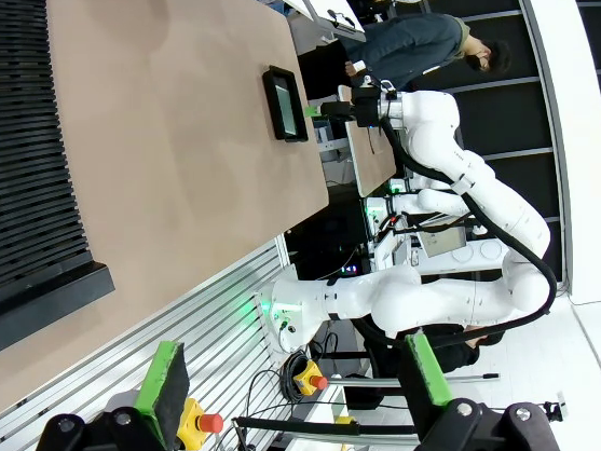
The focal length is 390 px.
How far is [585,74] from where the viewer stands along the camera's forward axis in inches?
130.07

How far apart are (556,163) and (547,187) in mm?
317

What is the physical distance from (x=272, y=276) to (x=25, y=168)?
2.688ft

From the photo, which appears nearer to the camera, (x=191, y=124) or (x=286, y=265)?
(x=191, y=124)

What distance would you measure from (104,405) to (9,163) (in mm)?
425

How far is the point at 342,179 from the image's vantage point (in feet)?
8.032

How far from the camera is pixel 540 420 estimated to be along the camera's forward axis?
0.086 metres

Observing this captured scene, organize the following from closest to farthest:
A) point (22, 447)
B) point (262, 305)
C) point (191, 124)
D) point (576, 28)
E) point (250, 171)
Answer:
point (22, 447) < point (191, 124) < point (250, 171) < point (262, 305) < point (576, 28)

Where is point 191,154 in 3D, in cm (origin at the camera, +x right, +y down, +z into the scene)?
(-17.7, -11.5, 61.4)

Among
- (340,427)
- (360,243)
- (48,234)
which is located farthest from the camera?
(360,243)

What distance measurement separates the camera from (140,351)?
636 mm

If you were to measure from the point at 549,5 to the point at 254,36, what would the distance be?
13.938ft

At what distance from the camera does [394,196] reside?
80.47 inches

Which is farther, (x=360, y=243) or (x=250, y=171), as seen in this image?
(x=360, y=243)

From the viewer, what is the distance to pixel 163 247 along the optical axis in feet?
1.745

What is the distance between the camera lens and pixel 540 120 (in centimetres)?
392.2

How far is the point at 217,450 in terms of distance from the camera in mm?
754

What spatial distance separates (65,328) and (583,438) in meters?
3.417

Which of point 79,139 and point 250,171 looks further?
point 250,171

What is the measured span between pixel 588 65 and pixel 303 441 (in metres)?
4.600

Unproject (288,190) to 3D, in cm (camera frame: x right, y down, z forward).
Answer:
(-2.8, -8.3, 92.7)

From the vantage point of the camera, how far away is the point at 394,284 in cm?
91.5

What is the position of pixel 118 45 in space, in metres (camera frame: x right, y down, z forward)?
(-0.259, -0.259, 0.478)
